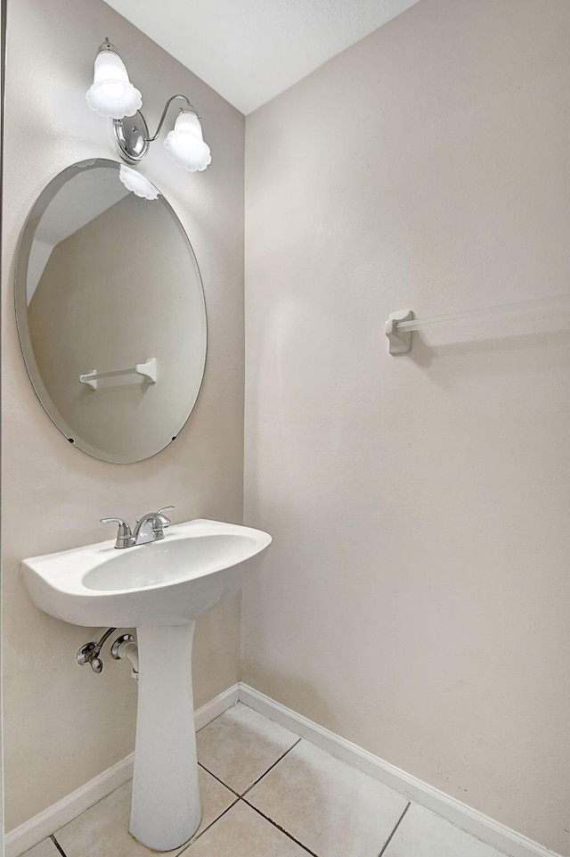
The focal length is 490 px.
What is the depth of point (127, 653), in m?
1.34
